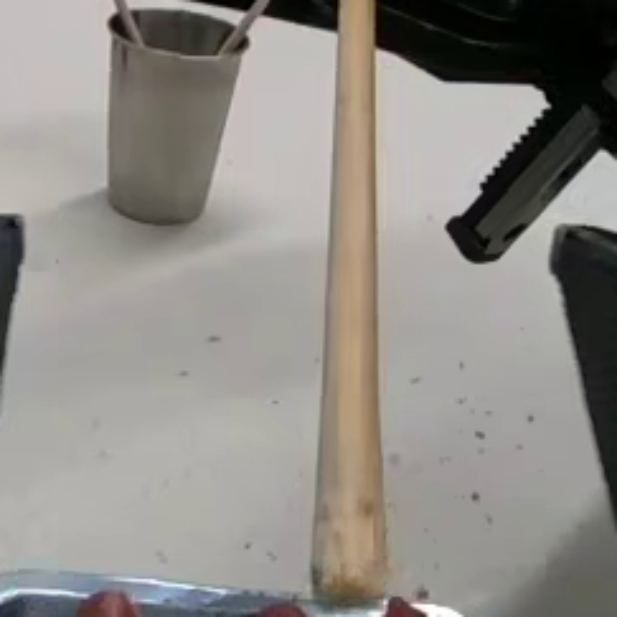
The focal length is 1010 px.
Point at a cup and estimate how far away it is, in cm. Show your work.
Pixel: (173, 112)
Endpoints: (179, 11), (179, 222)
Apparent size = 222 - 11 = 211 px
True size: about 9.8 cm
Depth = focal length * true size / apparent size = 1010 * 9.8 / 211 = 46.9 cm
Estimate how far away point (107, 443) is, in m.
0.333
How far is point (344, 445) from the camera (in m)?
0.105
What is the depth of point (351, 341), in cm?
11.7
